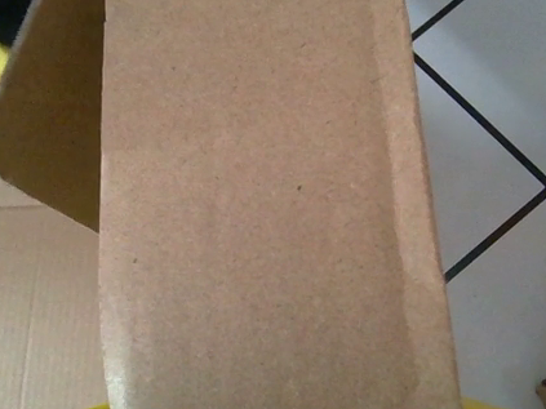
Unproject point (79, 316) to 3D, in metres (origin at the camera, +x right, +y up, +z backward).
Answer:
(-0.093, -0.054, -0.243)

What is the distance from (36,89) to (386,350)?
85mm

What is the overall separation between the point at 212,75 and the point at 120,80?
0.049 ft

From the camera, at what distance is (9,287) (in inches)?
9.88

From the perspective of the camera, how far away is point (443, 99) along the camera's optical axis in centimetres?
25.0

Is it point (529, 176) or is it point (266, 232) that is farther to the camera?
point (529, 176)

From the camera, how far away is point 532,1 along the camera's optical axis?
0.844 feet

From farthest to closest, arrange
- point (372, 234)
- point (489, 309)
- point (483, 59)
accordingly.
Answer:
point (483, 59) > point (489, 309) > point (372, 234)

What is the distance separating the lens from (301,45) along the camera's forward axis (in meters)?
0.079

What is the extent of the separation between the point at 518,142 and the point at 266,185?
8.00 inches

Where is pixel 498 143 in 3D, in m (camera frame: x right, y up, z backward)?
(0.106, 0.028, -0.240)

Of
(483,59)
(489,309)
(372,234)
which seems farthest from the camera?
(483,59)

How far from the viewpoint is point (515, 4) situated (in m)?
0.258

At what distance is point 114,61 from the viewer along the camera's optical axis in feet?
0.274

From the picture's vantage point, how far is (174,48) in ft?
0.273

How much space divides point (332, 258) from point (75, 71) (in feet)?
0.233

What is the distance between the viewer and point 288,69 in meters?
0.079

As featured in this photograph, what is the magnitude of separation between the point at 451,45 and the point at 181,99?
0.214m

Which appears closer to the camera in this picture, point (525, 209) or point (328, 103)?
point (328, 103)

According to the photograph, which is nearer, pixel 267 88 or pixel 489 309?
pixel 267 88

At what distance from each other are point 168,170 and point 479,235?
0.189 meters

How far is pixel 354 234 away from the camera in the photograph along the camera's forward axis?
0.070m

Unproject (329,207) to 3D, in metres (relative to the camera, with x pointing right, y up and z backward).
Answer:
(0.008, 0.000, -0.072)
